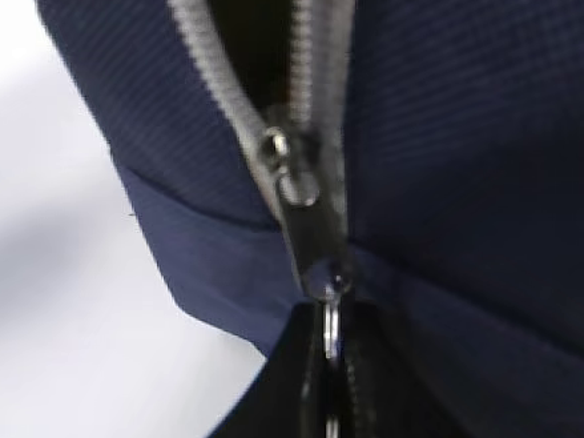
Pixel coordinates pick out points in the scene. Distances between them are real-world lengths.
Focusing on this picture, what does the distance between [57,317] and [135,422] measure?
0.054m

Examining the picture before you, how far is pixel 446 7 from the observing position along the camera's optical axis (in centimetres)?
6.8

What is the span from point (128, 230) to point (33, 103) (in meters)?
0.113

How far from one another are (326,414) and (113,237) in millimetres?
174

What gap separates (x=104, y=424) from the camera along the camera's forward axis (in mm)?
215

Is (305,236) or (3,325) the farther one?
(3,325)

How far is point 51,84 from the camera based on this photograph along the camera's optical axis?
1.120 feet

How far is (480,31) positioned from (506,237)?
0.108 feet

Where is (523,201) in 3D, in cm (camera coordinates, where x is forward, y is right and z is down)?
(8.3, 3.0, -0.2)

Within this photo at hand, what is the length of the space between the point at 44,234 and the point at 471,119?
22.9 centimetres

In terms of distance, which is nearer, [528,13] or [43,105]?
[528,13]

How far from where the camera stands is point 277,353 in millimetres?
97

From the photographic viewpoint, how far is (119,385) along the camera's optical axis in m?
0.222

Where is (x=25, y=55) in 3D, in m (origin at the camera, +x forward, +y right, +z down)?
(0.365, -0.143, -0.089)

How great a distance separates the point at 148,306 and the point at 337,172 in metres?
0.158

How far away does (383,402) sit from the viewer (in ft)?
0.273

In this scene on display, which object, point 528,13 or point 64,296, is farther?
point 64,296

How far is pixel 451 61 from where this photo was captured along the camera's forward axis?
7.2 cm

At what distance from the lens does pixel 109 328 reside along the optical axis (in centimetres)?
23.6

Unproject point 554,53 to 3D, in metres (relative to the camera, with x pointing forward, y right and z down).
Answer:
(0.065, 0.027, -0.017)

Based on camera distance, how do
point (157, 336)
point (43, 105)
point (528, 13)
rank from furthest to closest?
point (43, 105) > point (157, 336) > point (528, 13)

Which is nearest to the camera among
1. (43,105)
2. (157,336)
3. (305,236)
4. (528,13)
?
(528,13)

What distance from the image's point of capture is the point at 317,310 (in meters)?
0.111
